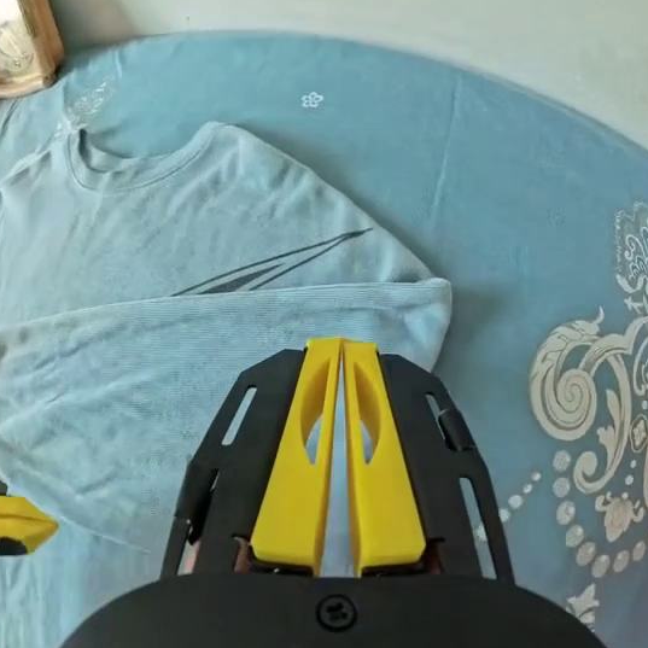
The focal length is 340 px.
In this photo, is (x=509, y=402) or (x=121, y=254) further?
(x=121, y=254)

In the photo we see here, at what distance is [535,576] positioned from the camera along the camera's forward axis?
214mm

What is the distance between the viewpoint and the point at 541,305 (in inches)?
10.99

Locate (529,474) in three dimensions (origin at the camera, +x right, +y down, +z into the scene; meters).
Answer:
(0.179, 0.129, 0.243)

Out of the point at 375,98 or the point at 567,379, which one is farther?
the point at 375,98

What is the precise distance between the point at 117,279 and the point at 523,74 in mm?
563

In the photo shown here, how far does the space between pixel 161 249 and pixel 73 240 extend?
14.7 centimetres

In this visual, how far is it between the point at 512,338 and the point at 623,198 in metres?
0.26

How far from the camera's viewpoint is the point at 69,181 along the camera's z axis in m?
0.38

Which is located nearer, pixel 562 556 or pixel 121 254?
pixel 562 556

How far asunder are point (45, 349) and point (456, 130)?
0.53 metres

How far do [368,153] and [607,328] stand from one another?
1.001 ft

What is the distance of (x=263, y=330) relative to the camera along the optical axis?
291mm

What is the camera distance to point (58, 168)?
392mm

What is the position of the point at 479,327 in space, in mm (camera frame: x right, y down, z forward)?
(137, 2, 280)

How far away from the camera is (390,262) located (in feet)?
0.95

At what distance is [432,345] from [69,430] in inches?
14.55

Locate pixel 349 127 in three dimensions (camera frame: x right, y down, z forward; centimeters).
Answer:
(2.6, -21.9, 34.3)

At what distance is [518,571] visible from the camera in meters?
0.22

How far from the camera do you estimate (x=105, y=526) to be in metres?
0.26

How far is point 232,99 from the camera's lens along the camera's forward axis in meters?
0.38
